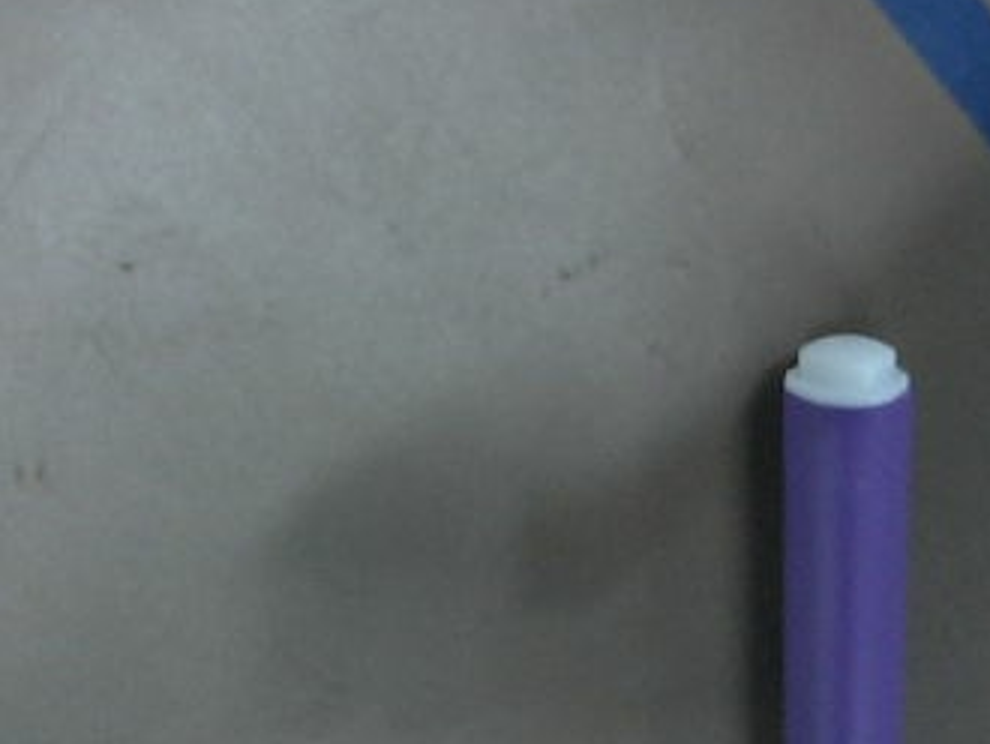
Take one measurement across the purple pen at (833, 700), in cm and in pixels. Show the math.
True size ~ 1.6 cm
Edges: (783, 700), (900, 700)
Apparent size = 900 - 783 = 117 px
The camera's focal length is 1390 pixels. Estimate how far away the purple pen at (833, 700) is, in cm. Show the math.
Depth = focal length * true size / apparent size = 1390 * 1.6 / 117 = 19.0 cm
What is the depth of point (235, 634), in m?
0.197
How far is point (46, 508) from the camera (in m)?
0.193
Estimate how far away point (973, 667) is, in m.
0.194
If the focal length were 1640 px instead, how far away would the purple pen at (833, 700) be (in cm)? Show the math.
Depth = focal length * true size / apparent size = 1640 * 1.6 / 117 = 22.4 cm
